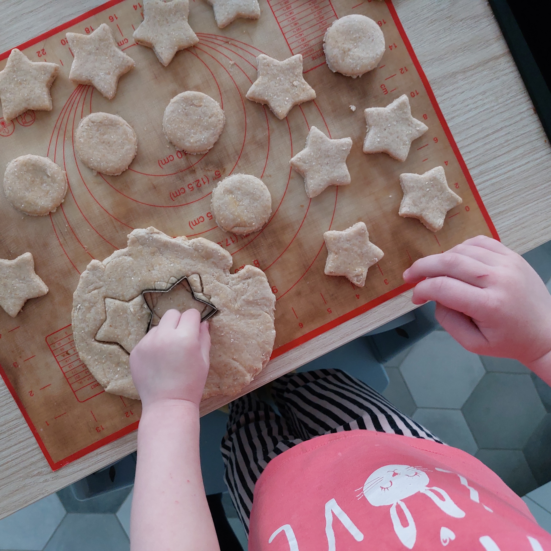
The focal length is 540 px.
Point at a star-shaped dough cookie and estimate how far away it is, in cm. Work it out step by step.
Location: (98, 60)
Edges: (76, 32), (116, 92)
Size in the image = √((116 − 76)² + (92 − 32)²) = 72 px
Actual size ≈ 5.7 cm
Distance = focal length × actual size / size in the image = 540 × 5.7 / 72 = 42.8 cm
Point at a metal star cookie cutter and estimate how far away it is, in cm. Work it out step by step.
Location: (188, 288)
Edges: (143, 297), (215, 306)
Size in the image = √((215 − 143)² + (306 − 297)²) = 73 px
Actual size ≈ 5.6 cm
Distance = focal length × actual size / size in the image = 540 × 5.6 / 73 = 41.4 cm
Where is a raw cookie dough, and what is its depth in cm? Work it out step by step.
Location: (155, 272)
Edges: (75, 294), (272, 322)
Size in the image = √((272 − 75)² + (322 − 294)²) = 199 px
Actual size ≈ 15.6 cm
Distance = focal length × actual size / size in the image = 540 × 15.6 / 199 = 42.3 cm
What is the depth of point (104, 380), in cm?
42.1
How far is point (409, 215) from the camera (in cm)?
44.2
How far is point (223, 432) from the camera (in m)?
0.496
